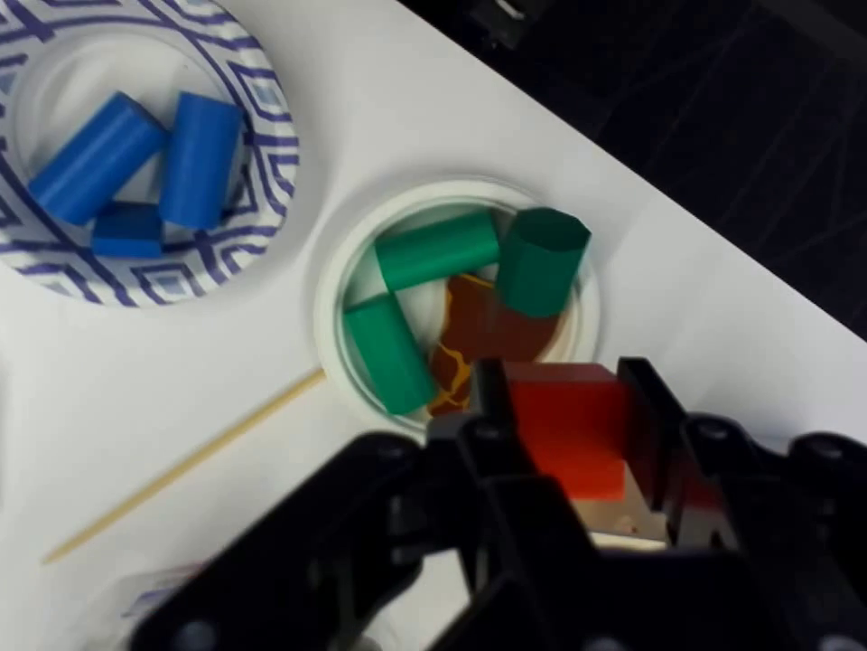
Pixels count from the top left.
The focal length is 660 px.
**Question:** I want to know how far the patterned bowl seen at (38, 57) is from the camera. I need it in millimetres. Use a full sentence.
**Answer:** Seen from the camera, the patterned bowl seen at (38, 57) lies at a depth of 310 millimetres.

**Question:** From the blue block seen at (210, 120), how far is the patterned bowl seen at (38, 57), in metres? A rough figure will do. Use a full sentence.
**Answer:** The patterned bowl seen at (38, 57) lies at a distance from the blue block seen at (210, 120) of about 0.08 metres.

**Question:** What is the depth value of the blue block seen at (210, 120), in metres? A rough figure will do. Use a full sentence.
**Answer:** In camera coordinates, the blue block seen at (210, 120) has a depth of 0.32 metres.

